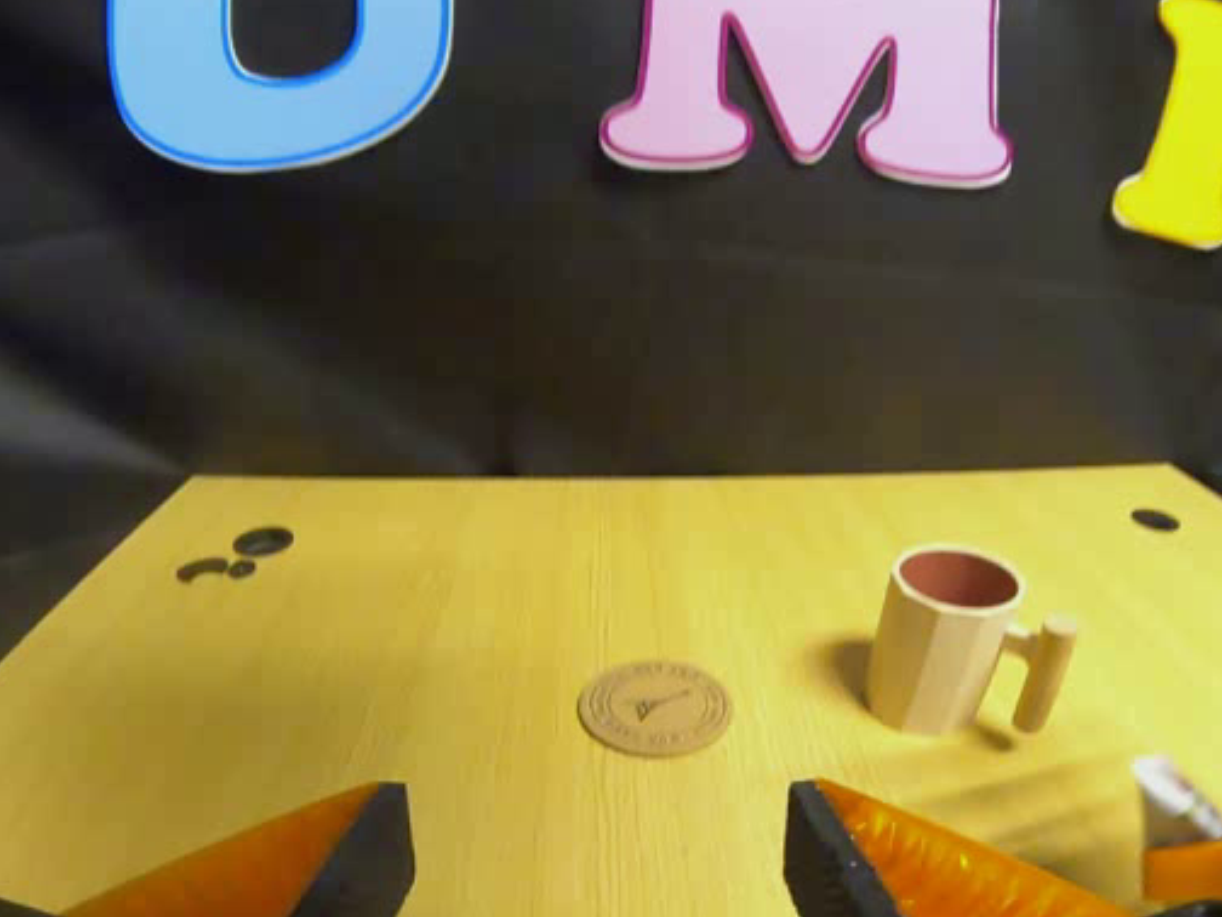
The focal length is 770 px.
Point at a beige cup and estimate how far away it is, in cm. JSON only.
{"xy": [939, 644], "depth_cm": 37.1}
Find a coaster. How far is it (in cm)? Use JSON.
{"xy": [648, 704], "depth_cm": 43.4}
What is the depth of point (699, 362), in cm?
65.5
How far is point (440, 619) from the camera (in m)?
0.51
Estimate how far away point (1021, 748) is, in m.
0.39
